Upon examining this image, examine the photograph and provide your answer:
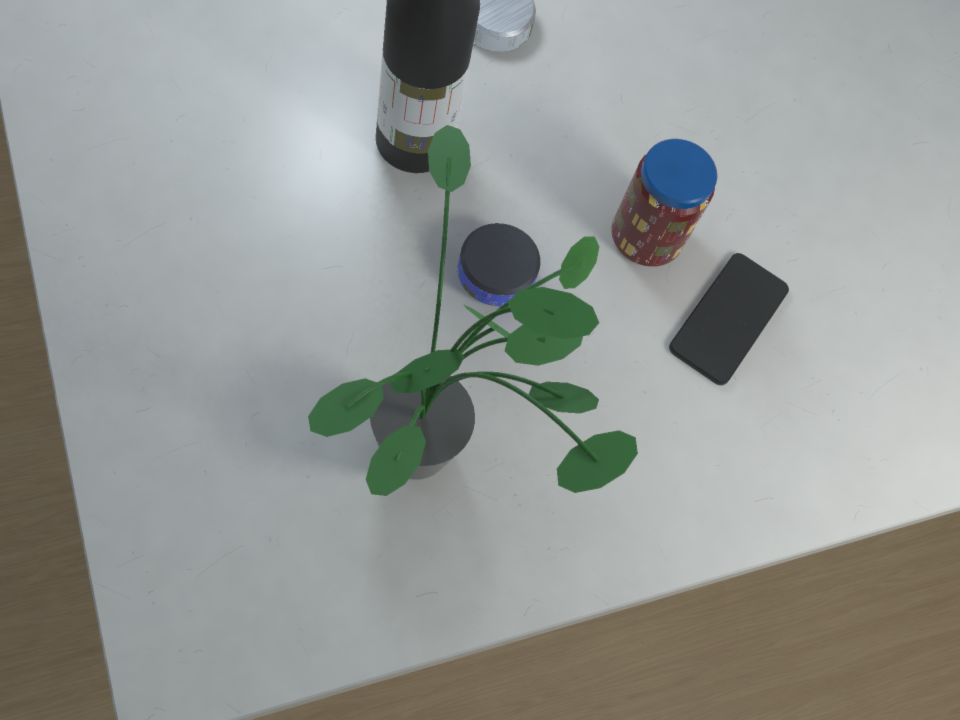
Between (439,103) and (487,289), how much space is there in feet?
0.637

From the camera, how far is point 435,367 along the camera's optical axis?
0.958m

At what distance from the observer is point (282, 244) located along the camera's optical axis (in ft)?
4.132

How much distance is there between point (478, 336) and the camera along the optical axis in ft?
3.242

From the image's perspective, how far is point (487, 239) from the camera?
125.3 centimetres

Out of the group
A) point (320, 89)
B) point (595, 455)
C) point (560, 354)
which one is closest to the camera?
point (595, 455)

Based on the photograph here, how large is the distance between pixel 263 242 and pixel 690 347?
1.523 feet

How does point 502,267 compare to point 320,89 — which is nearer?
point 502,267

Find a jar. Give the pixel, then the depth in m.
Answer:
(664, 202), 1.189 m

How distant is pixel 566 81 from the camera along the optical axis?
4.558 feet

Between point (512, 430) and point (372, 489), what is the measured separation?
0.276 metres

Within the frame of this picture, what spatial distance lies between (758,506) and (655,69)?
53.7 centimetres

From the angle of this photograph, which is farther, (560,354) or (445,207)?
(445,207)

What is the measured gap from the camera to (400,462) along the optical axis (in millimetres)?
974

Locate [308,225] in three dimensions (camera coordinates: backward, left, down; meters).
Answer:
(-1.272, 0.183, -0.143)

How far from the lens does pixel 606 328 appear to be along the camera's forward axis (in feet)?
4.163

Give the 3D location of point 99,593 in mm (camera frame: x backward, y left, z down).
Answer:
(-1095, 349, 214)

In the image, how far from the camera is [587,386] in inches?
48.80
